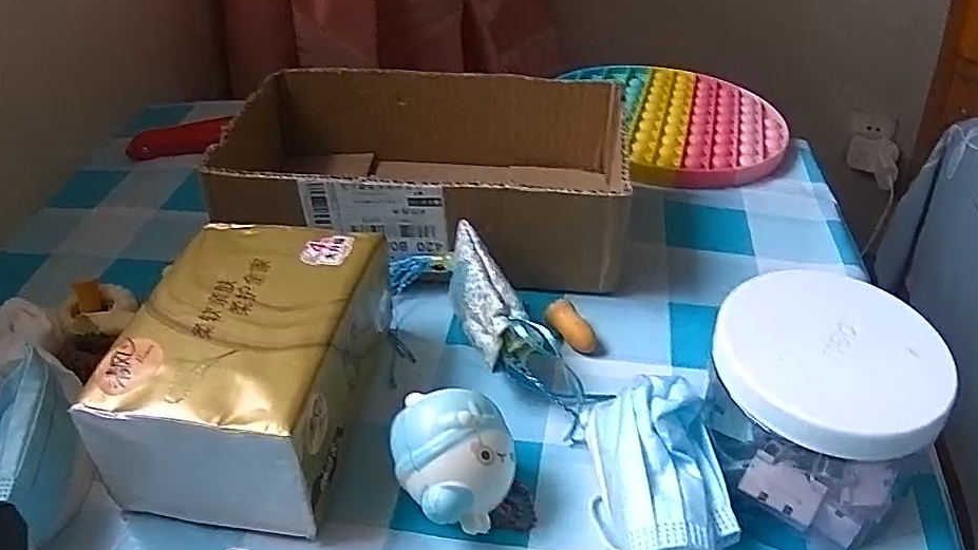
If the white lid is going to bump into the patterned pouch by moving sideways, it has to move which way in the picture, left or right?
left
Placing a thin print of this photo face up on a lightbox and looking down, which side would the gold tissue pack appear on: left or right?
left
If this image were shown on a transparent display and viewed from its back, is the white lid to the right or left of the pale blue squishy toy at (456, 456)?
left
If y grows downward from the top of the photo, does the rainbow pop toy at (697, 129) have a smaller y than the gold tissue pack?
yes
An arm moving in from the image's right side grabs the first object it reaches horizontally. Which is it, the rainbow pop toy at (697, 129) or the gold tissue pack?
the rainbow pop toy
If the patterned pouch is dragged toward the rainbow pop toy at (697, 129), which side of the patterned pouch trails, left or right?
left
